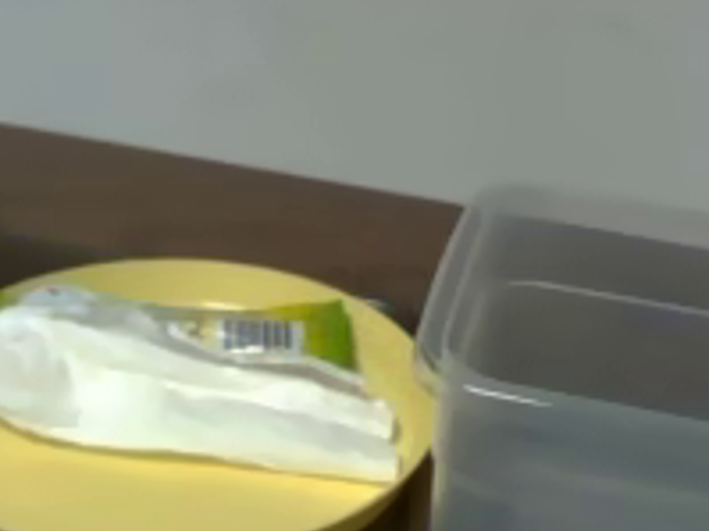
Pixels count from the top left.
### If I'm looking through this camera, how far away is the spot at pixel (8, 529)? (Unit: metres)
0.337 m

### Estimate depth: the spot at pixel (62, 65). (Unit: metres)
0.656 m

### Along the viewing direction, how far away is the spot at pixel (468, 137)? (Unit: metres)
0.609 m

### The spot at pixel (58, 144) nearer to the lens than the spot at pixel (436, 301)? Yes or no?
No

